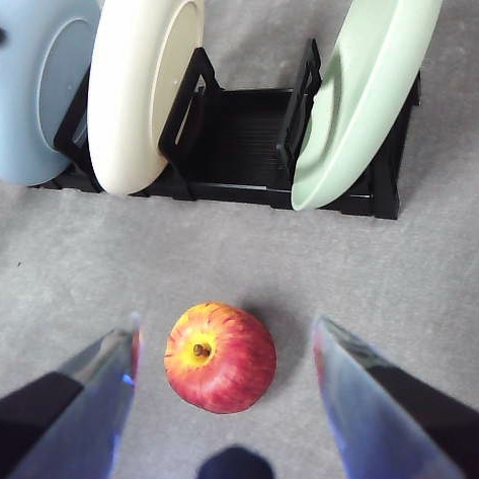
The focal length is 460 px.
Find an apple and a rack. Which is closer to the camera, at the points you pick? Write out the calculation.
Apple: pixel (221, 356), depth ≈ 27.6 cm
Rack: pixel (241, 142), depth ≈ 42.3 cm
Depths: 27.6 < 42.3
Closer: apple
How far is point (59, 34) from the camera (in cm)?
35.8
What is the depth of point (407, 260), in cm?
32.4
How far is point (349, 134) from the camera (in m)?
0.224
